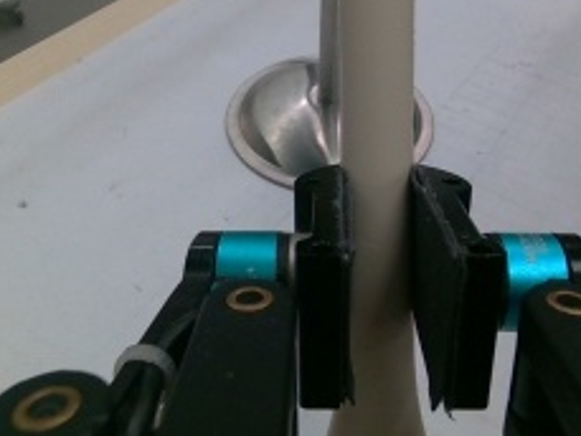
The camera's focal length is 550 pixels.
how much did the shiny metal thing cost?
can't tell from a photo

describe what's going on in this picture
a black gripper with teal parts has its jaws on either side of a pale upright handle, with a shiny round metal object behind it on a light surface.

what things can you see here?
gripper, pale handle, metal bowl-like object, pale surface

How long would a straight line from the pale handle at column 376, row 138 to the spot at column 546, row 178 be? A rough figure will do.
About 312 mm

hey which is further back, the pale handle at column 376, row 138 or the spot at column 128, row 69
The spot at column 128, row 69

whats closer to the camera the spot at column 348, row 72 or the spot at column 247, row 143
The spot at column 348, row 72

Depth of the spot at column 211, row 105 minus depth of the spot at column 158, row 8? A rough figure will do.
About -82 mm

